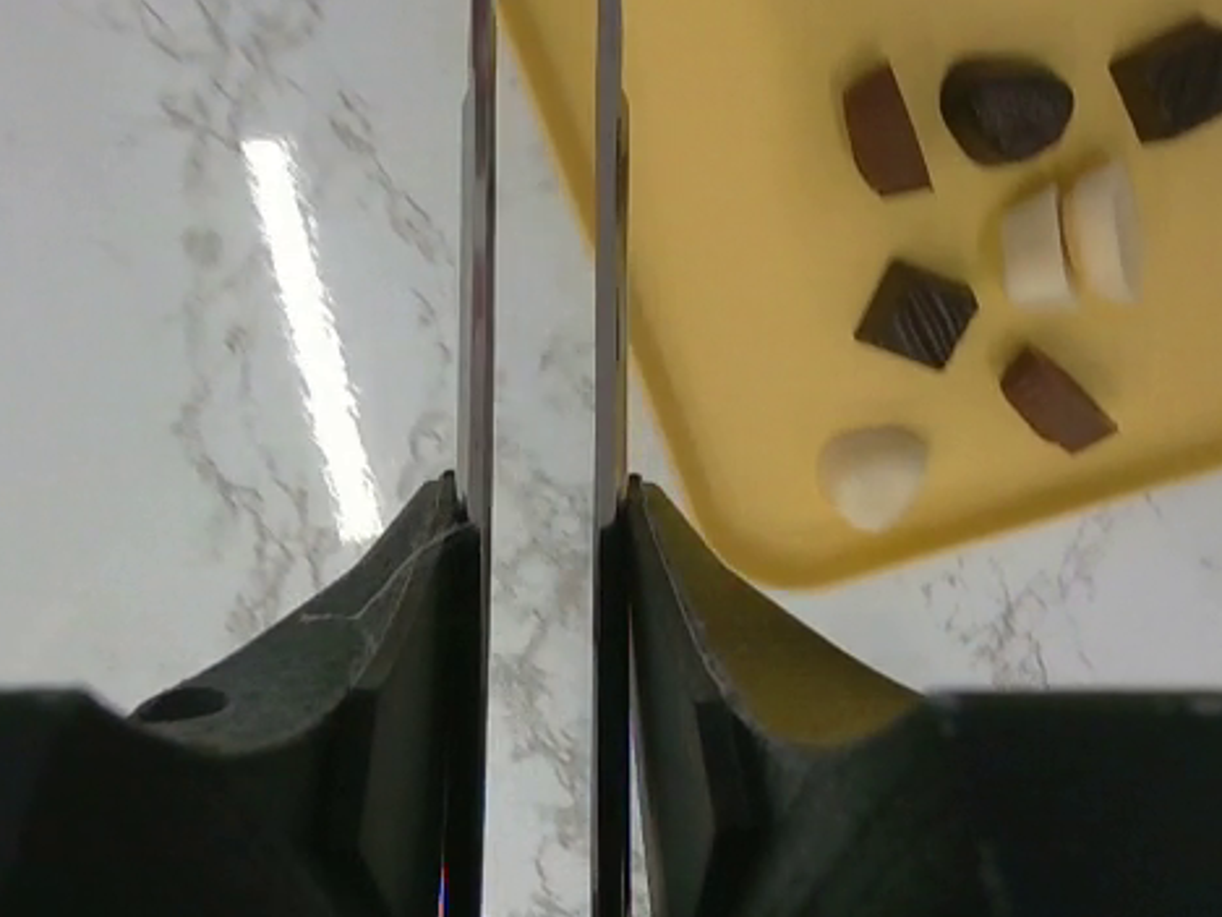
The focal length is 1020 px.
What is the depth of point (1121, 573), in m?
0.330
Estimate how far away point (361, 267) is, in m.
0.316
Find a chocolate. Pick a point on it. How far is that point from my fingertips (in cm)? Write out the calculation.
Where the fingertips would meet: pixel (540, 506), depth ≈ 14.9 cm
Chocolate: pixel (920, 309), depth ≈ 29.0 cm
Ahead = object depth - fingertip depth = 29.0 - 14.9 = 14.1 cm
Right of the fingertips ≈ 10.6 cm
Down from the fingertips ≈ -3.6 cm
Straight-line distance = √(ahead² + right² + down²) = √(14.1² + 10.6² + (-3.6)²) = 18.0 cm
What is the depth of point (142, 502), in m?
0.347
